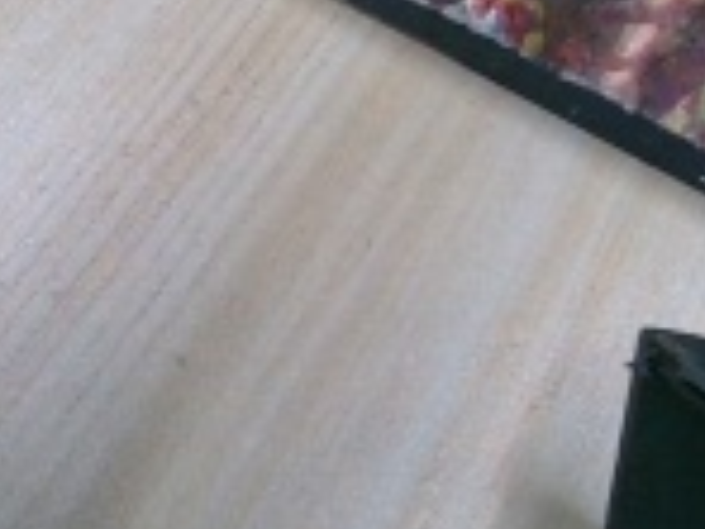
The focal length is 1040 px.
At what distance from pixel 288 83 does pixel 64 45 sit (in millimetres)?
29

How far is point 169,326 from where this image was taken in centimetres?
11.0

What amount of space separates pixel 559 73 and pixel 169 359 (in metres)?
0.060

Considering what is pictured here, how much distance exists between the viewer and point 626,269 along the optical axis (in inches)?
4.88

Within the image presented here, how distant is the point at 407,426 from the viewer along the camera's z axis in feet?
0.355

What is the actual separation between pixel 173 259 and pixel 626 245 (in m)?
0.051

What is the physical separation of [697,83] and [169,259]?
67 millimetres

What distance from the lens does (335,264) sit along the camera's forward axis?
11.8 centimetres

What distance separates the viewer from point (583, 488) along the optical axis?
108 mm

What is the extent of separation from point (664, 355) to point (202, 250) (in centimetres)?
5.0

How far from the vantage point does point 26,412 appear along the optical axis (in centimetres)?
10.2

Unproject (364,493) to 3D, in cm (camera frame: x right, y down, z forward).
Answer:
(0.1, 2.3, 10.3)

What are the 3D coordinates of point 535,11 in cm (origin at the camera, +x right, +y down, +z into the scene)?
(2.1, -3.1, 13.7)

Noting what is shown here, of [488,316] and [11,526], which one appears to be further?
[488,316]

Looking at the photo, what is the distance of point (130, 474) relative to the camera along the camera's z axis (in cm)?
10.0

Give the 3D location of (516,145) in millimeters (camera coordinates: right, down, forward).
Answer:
(19, -14, 131)

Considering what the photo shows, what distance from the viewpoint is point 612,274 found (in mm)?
123

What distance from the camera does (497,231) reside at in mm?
124

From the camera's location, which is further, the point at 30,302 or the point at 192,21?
the point at 192,21
